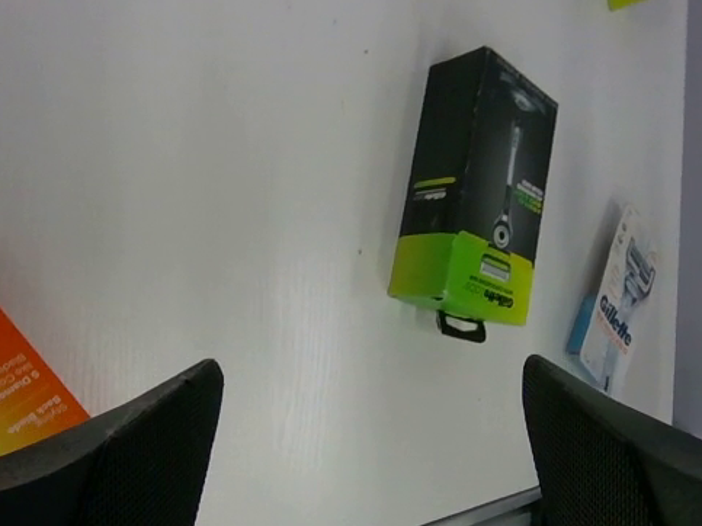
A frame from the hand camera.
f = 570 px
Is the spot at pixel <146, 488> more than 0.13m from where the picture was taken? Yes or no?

No

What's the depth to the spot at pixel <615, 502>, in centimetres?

8.5cm

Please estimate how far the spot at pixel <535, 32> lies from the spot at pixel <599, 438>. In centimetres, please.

51.8cm

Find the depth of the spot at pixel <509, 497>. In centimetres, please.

50.3cm

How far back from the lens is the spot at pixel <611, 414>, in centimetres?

9.6cm

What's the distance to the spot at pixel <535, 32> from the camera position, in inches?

20.9in

